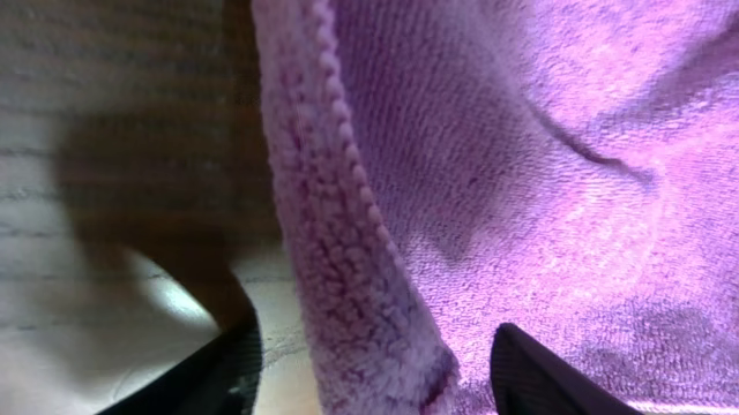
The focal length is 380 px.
Horizontal and vertical move so the jaws point at the cloth @ (501, 133)? No need to be exact. Answer in a sentence.
=> Getting the TCP in line with the cloth @ (501, 133) takes 3cm to the right and 5cm up.
